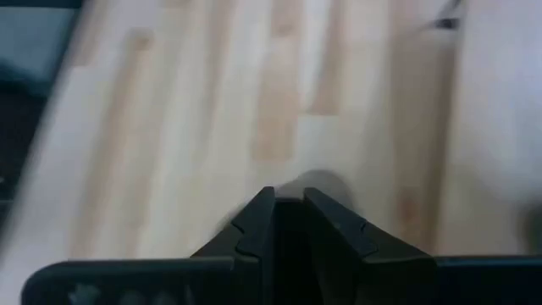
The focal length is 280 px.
the spot at pixel (244, 80) camera depth = 29.2 centimeters
the spot at pixel (424, 180) camera depth = 24.6 centimeters
the spot at pixel (243, 33) depth value = 30.8 centimeters
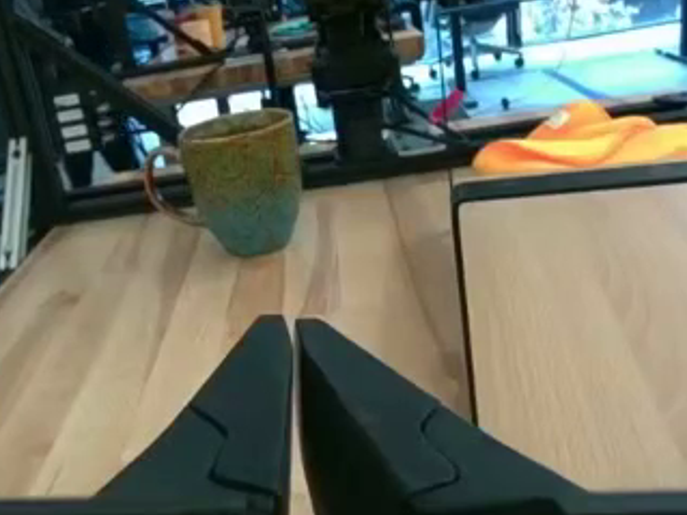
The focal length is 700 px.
the spot at pixel (492, 166) camera depth = 70.9 centimeters
the spot at pixel (125, 328) camera depth = 52.2 centimeters
the spot at pixel (481, 82) depth value = 473.6 centimeters
